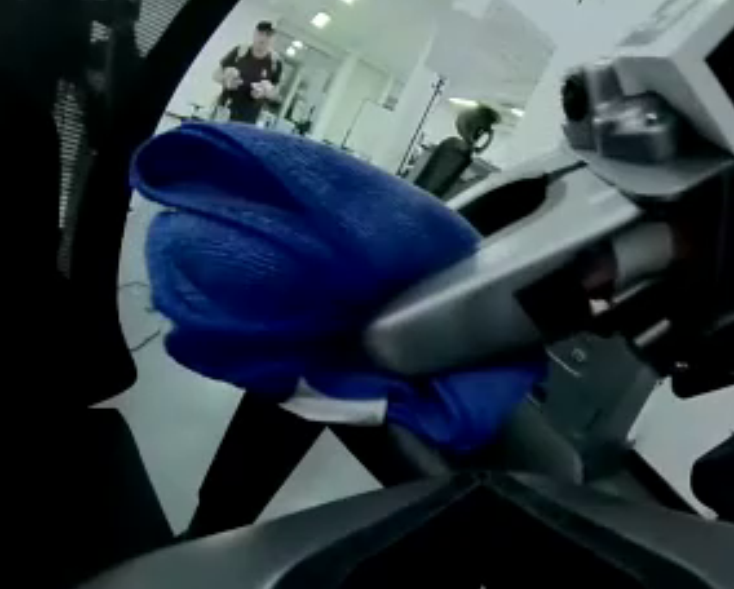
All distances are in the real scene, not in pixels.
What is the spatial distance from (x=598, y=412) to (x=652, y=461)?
0.893 meters

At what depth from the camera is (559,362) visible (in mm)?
1226

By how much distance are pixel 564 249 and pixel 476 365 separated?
4.9 centimetres

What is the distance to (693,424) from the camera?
1403mm

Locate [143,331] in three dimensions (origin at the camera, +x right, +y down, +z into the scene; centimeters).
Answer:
(-80.1, 13.1, 137.7)

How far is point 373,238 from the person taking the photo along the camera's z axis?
0.125m

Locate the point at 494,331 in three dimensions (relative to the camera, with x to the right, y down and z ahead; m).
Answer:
(0.040, 0.012, 0.120)

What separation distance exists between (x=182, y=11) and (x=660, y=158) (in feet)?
1.197

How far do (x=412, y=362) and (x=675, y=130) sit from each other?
11.7 cm

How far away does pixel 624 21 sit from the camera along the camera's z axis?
2184 millimetres

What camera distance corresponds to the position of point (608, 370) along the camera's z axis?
112.3cm

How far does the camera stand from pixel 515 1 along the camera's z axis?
250.1 centimetres

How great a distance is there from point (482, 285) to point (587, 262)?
3.4 cm

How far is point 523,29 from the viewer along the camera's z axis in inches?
111.59

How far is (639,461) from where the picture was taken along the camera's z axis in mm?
1593

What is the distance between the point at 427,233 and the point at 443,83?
2.445 m

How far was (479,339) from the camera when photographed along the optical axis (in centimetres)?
12.2

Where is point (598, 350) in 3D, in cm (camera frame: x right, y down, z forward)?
(76.6, 19.5, 114.5)
